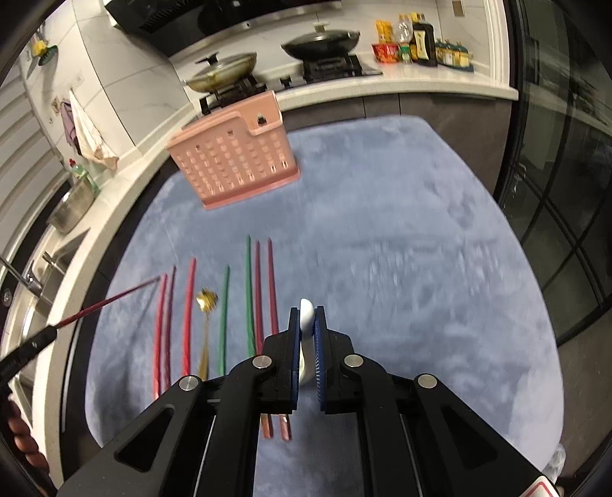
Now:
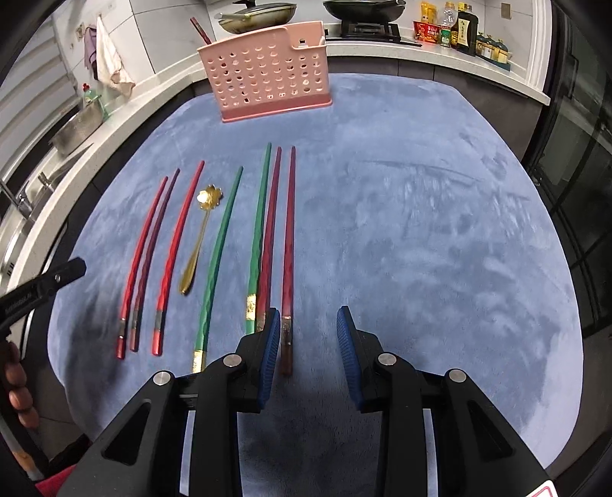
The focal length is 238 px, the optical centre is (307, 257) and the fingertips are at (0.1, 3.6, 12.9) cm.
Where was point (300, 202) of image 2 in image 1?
[280, 299]
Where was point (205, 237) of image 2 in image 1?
[210, 337]
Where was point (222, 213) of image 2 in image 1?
[220, 314]
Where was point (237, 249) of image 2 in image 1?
[237, 348]
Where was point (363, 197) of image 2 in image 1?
[332, 288]
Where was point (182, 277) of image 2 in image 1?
[198, 372]
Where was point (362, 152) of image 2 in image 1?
[330, 235]
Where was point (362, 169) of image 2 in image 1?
[330, 256]
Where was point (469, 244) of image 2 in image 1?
[431, 315]
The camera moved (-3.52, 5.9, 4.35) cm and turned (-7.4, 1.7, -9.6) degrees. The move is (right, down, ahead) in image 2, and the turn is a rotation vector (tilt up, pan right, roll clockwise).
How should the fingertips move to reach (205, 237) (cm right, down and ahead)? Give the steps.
In image 1: (210, 337)
Lens distortion: too large to triangulate
Estimated depth ≈ 21.0 cm
Right of the camera ≈ -9.7 cm
Down from the camera ≈ -1.9 cm
From the fingertips = (right, down, depth) - fingertips = (-9.7, -1.9, 21.0) - (0.1, 3.6, 12.9) = (-9.8, -5.5, 8.1) cm
Between the fingers? no
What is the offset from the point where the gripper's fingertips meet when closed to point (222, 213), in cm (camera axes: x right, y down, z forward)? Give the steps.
In image 1: (220, 314)
Lens distortion: too large to triangulate
Estimated depth ≈ 22.3 cm
Right of the camera ≈ -8.4 cm
Down from the camera ≈ -4.3 cm
From the fingertips = (right, down, depth) - fingertips = (-8.4, -4.3, 22.3) - (0.1, 3.6, 12.9) = (-8.5, -7.9, 9.4) cm
Between the fingers? no
